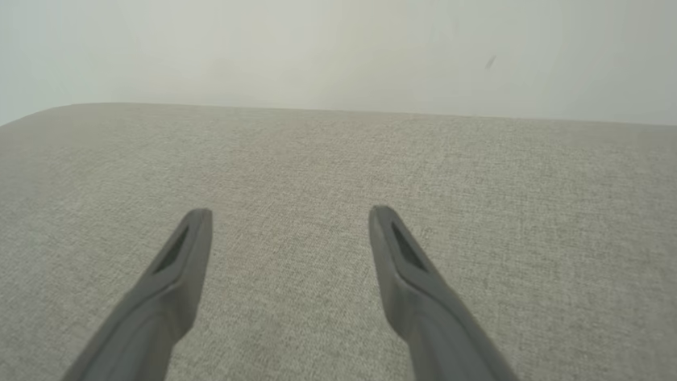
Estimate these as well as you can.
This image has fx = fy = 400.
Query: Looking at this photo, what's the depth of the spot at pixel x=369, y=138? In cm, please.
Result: The spot at pixel x=369, y=138 has a depth from the camera of 28.1 centimeters.
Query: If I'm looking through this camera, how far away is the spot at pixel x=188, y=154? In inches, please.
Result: Seen from the camera, the spot at pixel x=188, y=154 lies at a depth of 11.0 inches.
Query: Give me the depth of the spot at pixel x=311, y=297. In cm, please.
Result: Relative to the camera, the spot at pixel x=311, y=297 sits at a depth of 15.2 centimeters.
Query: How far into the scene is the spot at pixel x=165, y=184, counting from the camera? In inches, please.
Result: The spot at pixel x=165, y=184 appears at a camera distance of 9.5 inches.
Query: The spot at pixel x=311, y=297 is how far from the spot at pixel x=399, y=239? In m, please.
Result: The 3D distance between the spot at pixel x=399, y=239 and the spot at pixel x=311, y=297 comes to 0.066 meters.
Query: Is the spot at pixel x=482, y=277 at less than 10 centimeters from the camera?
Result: No.
